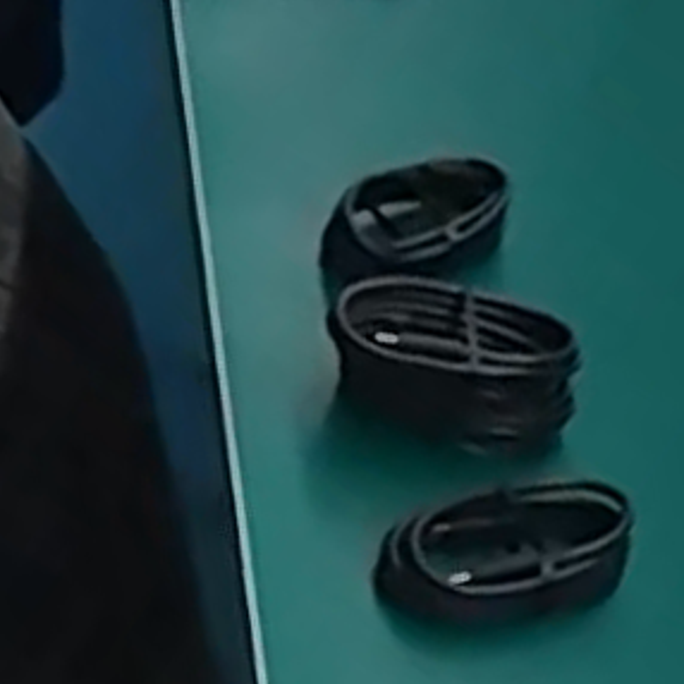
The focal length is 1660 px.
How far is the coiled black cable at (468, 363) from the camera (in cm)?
52.8
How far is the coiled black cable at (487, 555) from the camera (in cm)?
48.8
